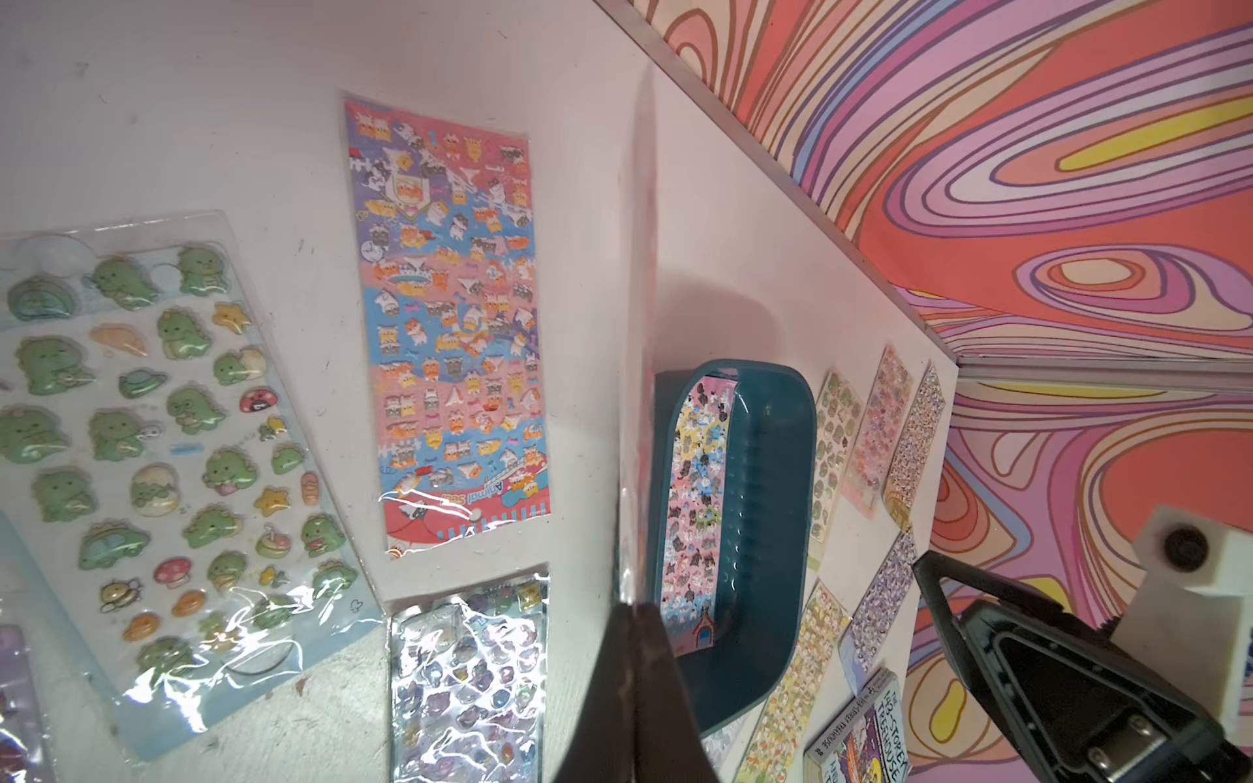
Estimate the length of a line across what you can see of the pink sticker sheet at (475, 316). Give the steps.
Actual span ≈ 9.3 cm
Edge pixels: (367, 327), (536, 311)
Apparent span = √((536 − 367)² + (327 − 311)²) = 170 px
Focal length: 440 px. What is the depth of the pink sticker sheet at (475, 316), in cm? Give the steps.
Depth = focal length × actual span / apparent span = 440 × 9.3 / 170 = 24.1 cm
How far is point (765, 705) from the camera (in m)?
0.455
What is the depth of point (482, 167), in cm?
25.2
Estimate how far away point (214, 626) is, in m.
0.196
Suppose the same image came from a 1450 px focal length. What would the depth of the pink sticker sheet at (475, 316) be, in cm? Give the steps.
Depth = focal length × actual span / apparent span = 1450 × 9.3 / 170 = 79.3 cm
